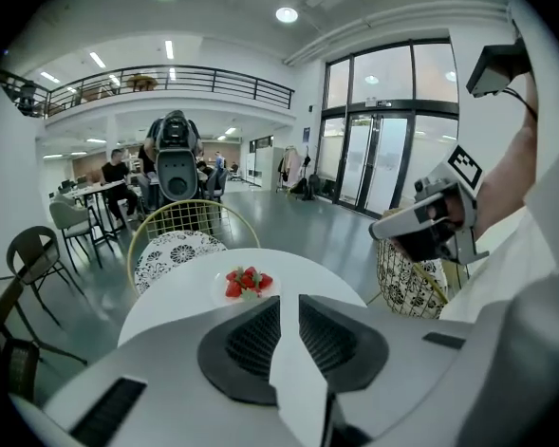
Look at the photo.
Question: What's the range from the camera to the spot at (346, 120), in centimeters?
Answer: approx. 305.7 centimeters

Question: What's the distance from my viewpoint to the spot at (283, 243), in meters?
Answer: approx. 1.931 meters

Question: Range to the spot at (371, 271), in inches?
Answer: approx. 55.6 inches

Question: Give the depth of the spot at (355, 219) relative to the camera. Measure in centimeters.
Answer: approx. 292.7 centimeters

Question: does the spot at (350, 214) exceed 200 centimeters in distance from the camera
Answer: yep

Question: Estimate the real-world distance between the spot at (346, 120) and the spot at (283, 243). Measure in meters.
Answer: approx. 3.615 meters

